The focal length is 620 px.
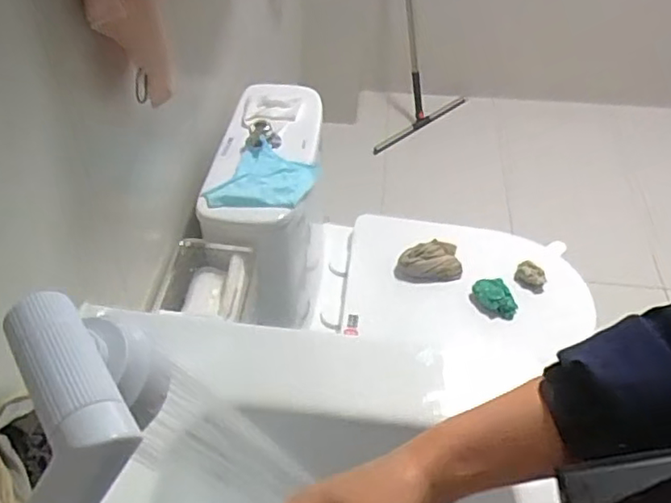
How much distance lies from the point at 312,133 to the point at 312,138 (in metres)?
0.013

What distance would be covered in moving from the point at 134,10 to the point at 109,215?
353mm

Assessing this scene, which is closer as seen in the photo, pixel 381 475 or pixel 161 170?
pixel 381 475

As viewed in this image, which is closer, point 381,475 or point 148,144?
point 381,475

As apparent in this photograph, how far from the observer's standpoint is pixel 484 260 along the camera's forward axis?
1293mm

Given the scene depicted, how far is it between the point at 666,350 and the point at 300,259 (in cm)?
102.3

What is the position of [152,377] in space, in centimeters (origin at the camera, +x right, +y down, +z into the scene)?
(-8.0, 5.5, 26.8)

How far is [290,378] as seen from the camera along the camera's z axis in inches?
22.29

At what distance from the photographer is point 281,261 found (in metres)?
1.339

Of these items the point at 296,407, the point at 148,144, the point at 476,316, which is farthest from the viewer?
the point at 476,316

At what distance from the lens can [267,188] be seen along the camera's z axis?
3.043 feet

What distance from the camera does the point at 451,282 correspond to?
1266 millimetres

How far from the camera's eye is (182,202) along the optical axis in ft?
3.313

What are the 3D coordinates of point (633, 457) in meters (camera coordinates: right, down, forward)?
(0.173, 0.120, 0.370)

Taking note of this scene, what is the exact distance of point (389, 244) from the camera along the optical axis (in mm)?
1302

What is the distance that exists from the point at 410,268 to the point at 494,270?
175 millimetres

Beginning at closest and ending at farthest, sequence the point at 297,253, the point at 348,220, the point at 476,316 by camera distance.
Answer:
the point at 476,316 < the point at 297,253 < the point at 348,220

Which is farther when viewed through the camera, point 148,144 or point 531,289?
point 531,289

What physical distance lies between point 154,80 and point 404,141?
1.889 metres

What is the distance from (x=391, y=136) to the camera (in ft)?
8.120

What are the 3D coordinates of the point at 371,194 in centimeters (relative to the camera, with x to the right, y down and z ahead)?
(13.4, -21.6, 232.2)

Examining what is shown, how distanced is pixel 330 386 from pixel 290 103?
2.206ft

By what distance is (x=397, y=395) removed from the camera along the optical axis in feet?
1.848
